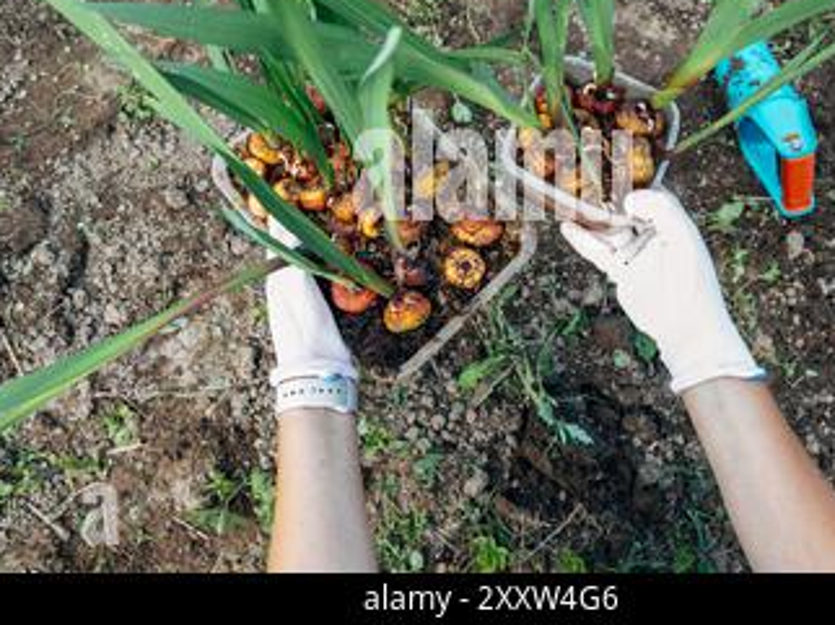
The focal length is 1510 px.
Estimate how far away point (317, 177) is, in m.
1.188
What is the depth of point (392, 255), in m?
1.210
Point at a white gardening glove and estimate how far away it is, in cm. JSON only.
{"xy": [670, 289], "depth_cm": 125.7}
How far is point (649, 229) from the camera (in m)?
1.269
